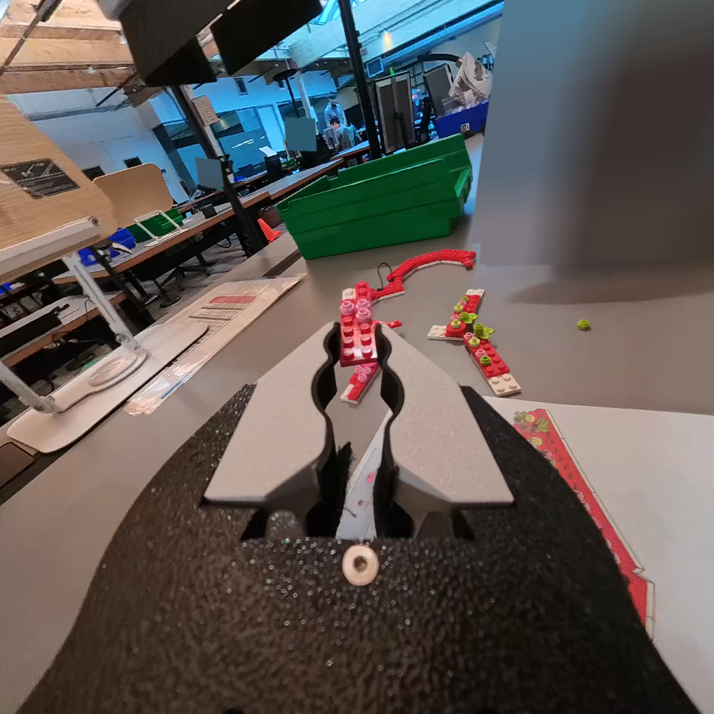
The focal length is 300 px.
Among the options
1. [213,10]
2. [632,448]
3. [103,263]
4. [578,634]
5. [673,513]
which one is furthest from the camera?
[103,263]

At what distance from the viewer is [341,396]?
0.240 meters

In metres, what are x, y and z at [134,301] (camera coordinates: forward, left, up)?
(1.449, 1.075, 0.271)

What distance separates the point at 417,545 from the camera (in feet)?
0.172

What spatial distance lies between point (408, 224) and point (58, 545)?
0.498 m

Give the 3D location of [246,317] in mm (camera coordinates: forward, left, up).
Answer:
(428, 158, 57)

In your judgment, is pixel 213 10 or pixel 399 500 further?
pixel 213 10

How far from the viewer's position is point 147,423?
0.974 ft

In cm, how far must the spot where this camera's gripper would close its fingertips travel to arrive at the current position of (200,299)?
50.6

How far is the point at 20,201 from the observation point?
1.092ft

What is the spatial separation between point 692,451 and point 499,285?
7.79 inches

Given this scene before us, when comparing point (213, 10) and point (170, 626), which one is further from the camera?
point (213, 10)

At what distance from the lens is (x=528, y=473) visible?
69 millimetres

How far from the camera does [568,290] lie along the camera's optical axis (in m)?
0.263

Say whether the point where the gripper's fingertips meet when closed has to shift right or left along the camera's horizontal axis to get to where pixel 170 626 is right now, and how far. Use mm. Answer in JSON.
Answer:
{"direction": "left", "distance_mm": 27}

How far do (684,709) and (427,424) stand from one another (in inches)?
2.20

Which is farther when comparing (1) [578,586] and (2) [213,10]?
(2) [213,10]

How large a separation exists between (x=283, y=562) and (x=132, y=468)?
10.77 inches

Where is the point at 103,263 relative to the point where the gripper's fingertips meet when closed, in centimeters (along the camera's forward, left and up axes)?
(116.4, 111.2, 39.7)

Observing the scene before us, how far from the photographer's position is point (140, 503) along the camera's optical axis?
62mm

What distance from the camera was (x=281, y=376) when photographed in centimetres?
9.8

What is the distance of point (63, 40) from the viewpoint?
172.23 inches

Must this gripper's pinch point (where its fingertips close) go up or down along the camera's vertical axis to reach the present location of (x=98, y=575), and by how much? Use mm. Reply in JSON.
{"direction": "down", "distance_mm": 53}

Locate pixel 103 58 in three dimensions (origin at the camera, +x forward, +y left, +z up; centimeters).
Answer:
(485.6, 411.5, 483.2)

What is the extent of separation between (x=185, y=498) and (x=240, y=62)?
827 millimetres

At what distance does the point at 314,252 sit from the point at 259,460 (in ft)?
1.692

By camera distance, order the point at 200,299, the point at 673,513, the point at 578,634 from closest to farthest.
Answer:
the point at 578,634, the point at 673,513, the point at 200,299
